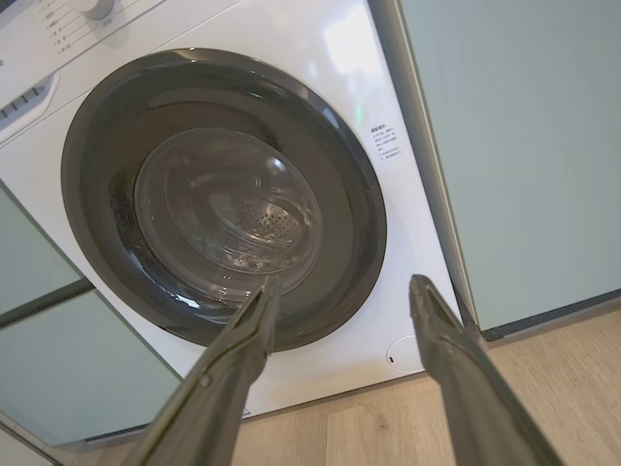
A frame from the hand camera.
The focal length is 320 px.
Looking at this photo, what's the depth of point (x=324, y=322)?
Roughly 22.3 inches.
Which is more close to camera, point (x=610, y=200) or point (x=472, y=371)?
Point (x=472, y=371).
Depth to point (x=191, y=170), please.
Roughly 20.2 inches.
